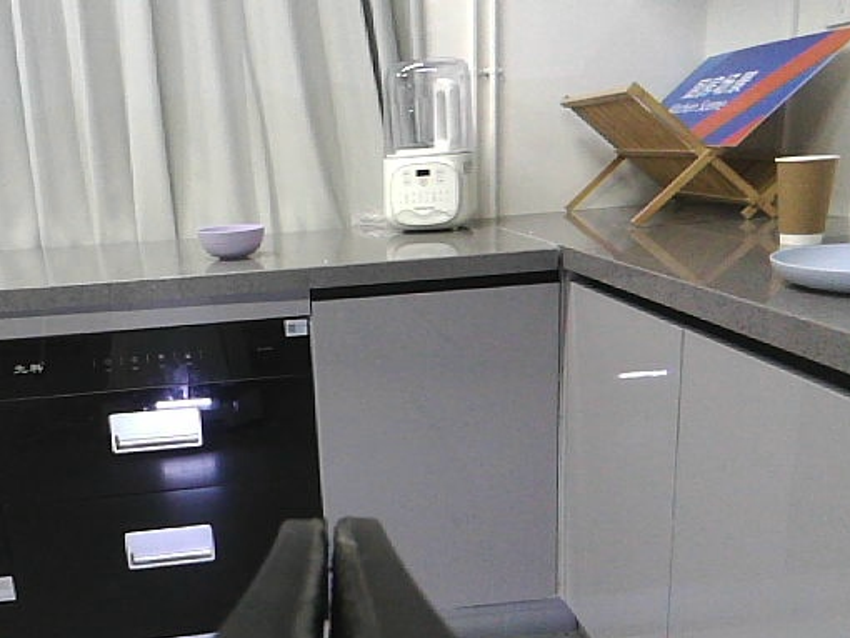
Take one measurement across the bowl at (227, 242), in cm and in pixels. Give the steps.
Real size ≈ 11.3 cm
Endpoints: (203, 245), (262, 239)
Apparent size = √((262 − 203)² + (245 − 239)²) = 59 px
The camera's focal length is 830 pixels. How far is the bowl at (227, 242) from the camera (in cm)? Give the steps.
Distance from the camera = focal length × real size / apparent size = 830 × 11.3 / 59 = 159.0 cm
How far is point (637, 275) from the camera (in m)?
1.210
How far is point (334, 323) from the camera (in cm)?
149.2
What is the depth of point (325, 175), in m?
2.035
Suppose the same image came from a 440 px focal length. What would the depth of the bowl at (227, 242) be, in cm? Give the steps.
Distance from the camera = focal length × real size / apparent size = 440 × 11.3 / 59 = 84.3 cm
